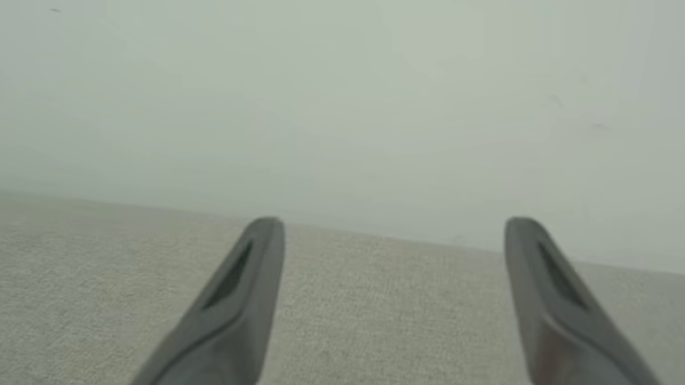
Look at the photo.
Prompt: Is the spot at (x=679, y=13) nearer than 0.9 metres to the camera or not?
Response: Yes.

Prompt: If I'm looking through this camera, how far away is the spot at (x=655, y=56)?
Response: 55.1 centimetres.

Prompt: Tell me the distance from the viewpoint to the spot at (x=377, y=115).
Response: 65.2 centimetres.

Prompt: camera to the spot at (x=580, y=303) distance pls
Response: 8.2 centimetres.

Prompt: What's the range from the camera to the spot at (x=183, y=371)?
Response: 7.3 centimetres.

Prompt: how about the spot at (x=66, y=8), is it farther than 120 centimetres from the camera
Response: No.

